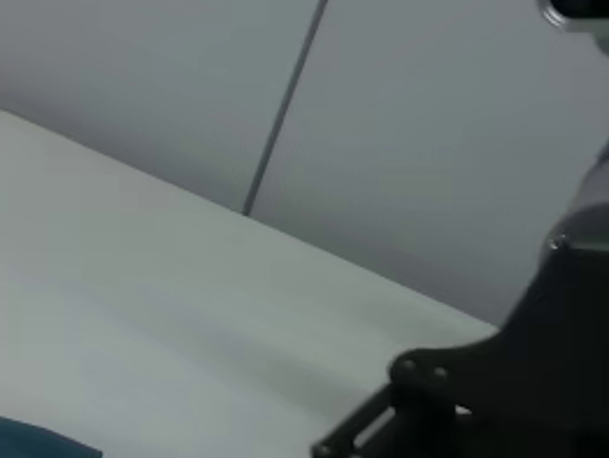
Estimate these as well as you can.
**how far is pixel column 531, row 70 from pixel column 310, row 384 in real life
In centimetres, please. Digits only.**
31.7

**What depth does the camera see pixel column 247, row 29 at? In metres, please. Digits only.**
0.954

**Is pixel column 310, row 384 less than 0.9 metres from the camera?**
yes

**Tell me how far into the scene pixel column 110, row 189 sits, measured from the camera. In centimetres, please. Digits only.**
89.3

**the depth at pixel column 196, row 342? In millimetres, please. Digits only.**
693

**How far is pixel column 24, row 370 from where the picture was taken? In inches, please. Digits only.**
23.2

